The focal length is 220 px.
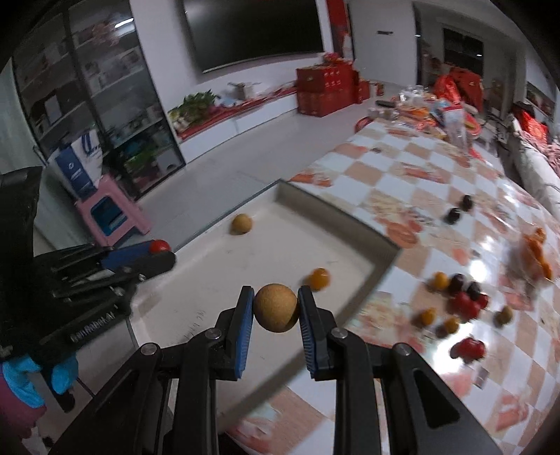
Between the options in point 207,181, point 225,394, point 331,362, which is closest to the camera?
point 331,362

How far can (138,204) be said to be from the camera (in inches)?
56.59

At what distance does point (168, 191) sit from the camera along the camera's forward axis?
146.4 centimetres

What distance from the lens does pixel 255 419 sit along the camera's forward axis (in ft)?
0.489

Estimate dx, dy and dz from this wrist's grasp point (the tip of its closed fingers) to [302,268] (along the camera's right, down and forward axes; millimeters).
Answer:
(32, -1, 123)

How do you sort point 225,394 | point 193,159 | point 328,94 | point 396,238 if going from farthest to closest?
point 328,94 > point 193,159 > point 396,238 > point 225,394

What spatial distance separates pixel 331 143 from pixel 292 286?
64.12 inches

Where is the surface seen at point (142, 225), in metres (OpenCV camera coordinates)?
(-0.837, -0.088, 1.182)

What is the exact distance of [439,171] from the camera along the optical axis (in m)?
0.345

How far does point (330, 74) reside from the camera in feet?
5.540

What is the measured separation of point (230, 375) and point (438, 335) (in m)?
0.235

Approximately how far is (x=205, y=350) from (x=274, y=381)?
0.480ft

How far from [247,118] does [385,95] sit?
2.488 m

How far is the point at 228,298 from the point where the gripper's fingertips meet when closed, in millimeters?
127

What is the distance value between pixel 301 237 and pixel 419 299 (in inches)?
6.78

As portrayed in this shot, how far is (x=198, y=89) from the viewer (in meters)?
1.494

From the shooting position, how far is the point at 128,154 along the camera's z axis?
122.2cm

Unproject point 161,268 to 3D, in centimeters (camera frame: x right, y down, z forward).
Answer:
(-9.3, 2.4, 15.8)

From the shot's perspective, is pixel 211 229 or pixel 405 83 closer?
pixel 211 229

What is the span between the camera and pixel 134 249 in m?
0.160

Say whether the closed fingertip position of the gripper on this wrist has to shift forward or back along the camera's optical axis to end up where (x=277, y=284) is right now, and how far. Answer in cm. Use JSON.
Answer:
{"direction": "back", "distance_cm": 2.0}

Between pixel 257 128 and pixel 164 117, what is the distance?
96.3 cm

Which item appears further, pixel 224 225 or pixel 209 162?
pixel 209 162

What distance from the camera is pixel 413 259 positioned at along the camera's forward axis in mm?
238

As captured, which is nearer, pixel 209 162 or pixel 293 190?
pixel 293 190

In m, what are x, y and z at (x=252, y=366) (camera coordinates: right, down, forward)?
(-0.021, 0.126, 0.185)

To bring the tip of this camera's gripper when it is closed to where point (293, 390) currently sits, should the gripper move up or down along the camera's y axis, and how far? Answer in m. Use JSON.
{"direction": "down", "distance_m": 0.107}
